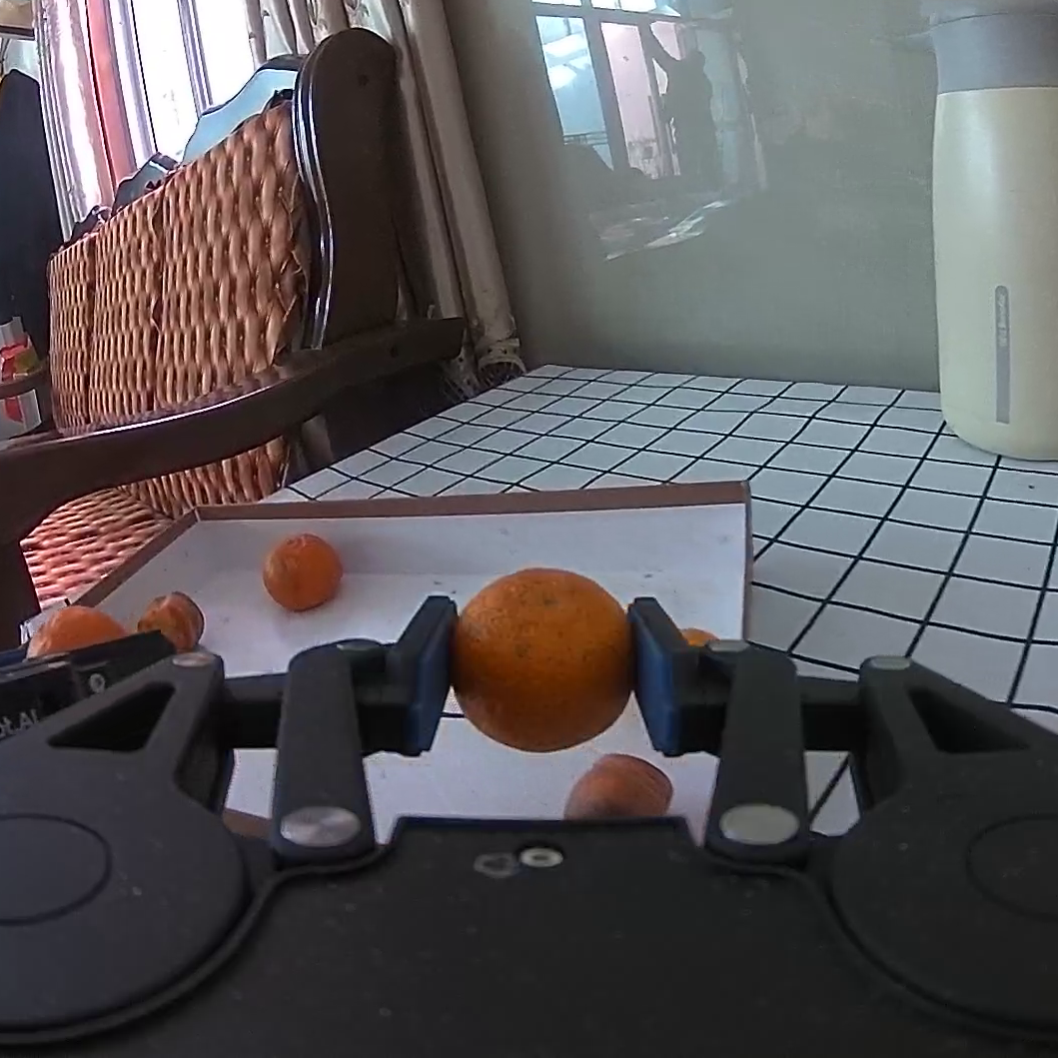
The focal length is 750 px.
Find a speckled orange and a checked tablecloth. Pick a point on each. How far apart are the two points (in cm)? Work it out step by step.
Speckled orange: pixel (541, 672), depth ≈ 11.5 cm
Checked tablecloth: pixel (1009, 558), depth ≈ 30.0 cm
Gap across the image ≈ 21.9 cm
Depth gap = 30.0 - 11.5 = 18.5 cm
Straight-line distance = sqrt(gap across the image^2 + depth gap^2) = sqrt(21.9^2 + 18.5^2) = 28.7 cm
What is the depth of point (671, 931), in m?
0.05
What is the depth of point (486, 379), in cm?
82.8
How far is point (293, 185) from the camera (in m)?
0.72
